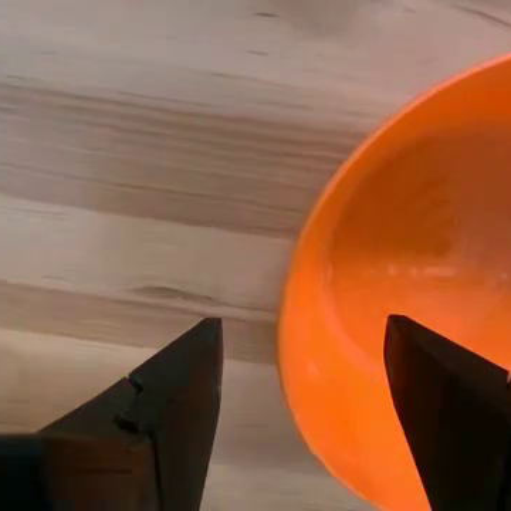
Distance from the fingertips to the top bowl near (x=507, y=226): 77 mm.
